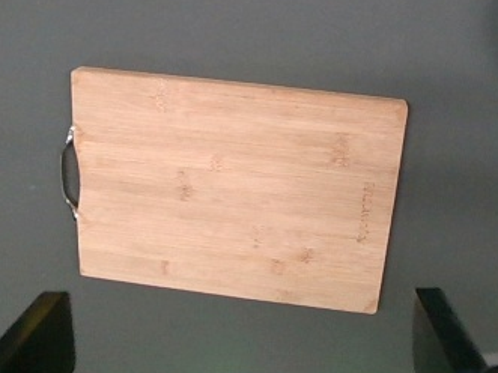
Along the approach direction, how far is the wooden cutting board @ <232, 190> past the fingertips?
17.0 inches
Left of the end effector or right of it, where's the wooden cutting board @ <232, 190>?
left
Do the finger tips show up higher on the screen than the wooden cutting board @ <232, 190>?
no
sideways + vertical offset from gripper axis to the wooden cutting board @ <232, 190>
1.6 inches left, 2.4 inches down
